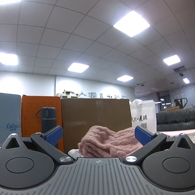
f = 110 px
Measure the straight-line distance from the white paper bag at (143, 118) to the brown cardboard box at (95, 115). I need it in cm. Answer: They're about 36.6 centimetres apart.
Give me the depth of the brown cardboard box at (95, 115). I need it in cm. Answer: Maybe 58.2 centimetres.
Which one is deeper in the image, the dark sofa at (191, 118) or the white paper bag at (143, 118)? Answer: Probably the dark sofa.
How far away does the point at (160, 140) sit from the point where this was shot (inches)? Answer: About 2.9 inches.
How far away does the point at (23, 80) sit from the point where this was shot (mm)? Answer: 3368 millimetres or so.
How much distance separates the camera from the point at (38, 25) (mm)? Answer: 1615 millimetres or so.
